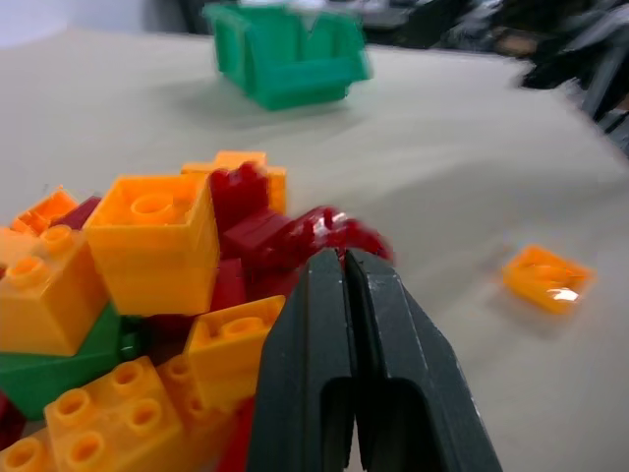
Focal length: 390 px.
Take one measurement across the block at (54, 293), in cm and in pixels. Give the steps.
Actual span ≈ 4.1 cm
Endpoints: (54, 227), (54, 354)
Span in pixels = 354 − 227 = 127 px
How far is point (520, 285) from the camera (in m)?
0.179
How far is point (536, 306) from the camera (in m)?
0.176
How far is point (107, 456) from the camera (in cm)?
9.8
